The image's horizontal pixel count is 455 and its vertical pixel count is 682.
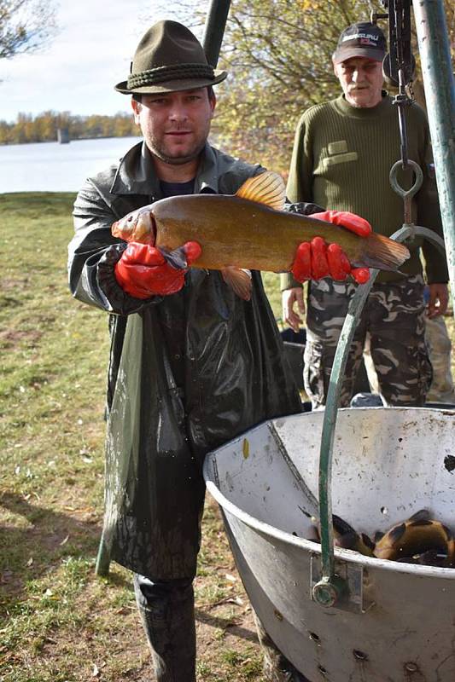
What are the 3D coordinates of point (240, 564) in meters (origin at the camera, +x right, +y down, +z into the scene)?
(0.04, 0.63, 2.02)

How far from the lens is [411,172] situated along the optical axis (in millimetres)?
3898

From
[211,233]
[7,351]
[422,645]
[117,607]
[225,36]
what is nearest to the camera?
[422,645]

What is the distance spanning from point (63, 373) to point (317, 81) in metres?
5.12

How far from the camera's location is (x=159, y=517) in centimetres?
232

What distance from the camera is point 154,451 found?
2.30 meters

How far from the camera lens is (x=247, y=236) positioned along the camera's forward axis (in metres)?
1.97

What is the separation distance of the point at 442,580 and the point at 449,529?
3.68ft

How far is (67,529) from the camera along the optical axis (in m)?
3.92

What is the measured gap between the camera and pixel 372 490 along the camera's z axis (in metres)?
2.65

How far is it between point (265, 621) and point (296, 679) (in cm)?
47

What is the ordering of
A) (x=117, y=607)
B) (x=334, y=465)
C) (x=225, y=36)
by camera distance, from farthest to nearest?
(x=225, y=36)
(x=117, y=607)
(x=334, y=465)

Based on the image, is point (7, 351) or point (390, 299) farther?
point (7, 351)

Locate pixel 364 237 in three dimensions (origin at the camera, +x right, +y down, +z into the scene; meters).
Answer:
(0.37, -0.28, 1.98)

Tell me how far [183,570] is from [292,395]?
2.33 ft

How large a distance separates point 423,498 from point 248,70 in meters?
8.34

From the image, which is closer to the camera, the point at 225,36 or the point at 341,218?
the point at 341,218

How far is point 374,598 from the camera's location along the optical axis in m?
1.57

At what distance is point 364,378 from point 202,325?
2768 millimetres

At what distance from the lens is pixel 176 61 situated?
2248 millimetres

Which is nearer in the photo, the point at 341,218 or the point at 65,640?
the point at 341,218

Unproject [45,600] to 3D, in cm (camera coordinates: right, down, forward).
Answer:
(-82, 118, 326)

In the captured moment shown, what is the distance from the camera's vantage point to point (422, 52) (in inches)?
65.1
